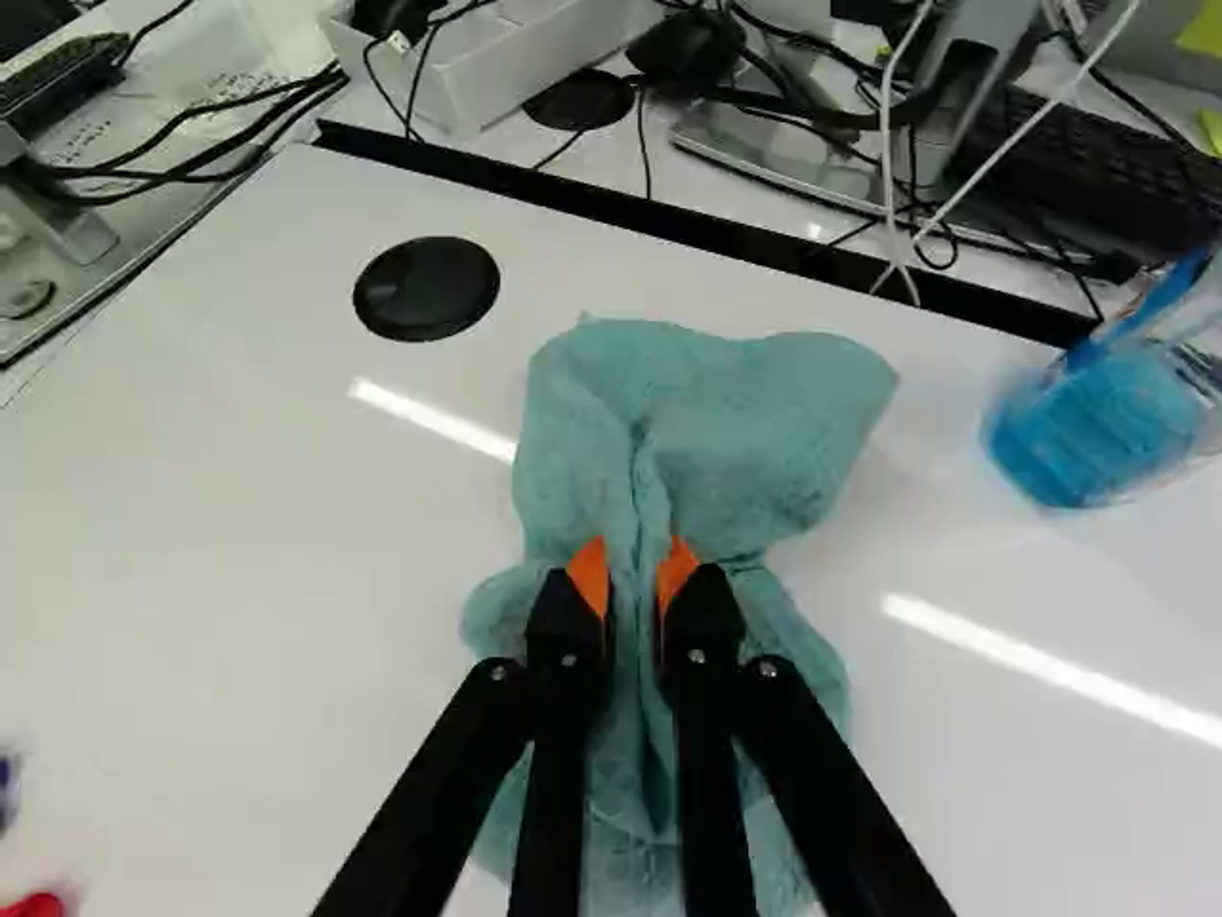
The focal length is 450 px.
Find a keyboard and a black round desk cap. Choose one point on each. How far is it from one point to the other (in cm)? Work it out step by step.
Keyboard: at (1117, 180), depth: about 27.1 cm
Black round desk cap: at (430, 285), depth: about 28.4 cm
Difference in the image plane: about 43.7 cm
Depth difference = 28.4 - 27.1 = 1.3 cm
Straight-line distance = sqrt(difference in the image plane^2 + depth difference^2) = sqrt(43.7^2 + 1.3^2) = 43.7 cm
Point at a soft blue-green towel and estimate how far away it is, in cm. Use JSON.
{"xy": [680, 392], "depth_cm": 17.9}
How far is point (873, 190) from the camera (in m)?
0.30
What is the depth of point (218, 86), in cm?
47.5
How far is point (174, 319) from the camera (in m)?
0.28
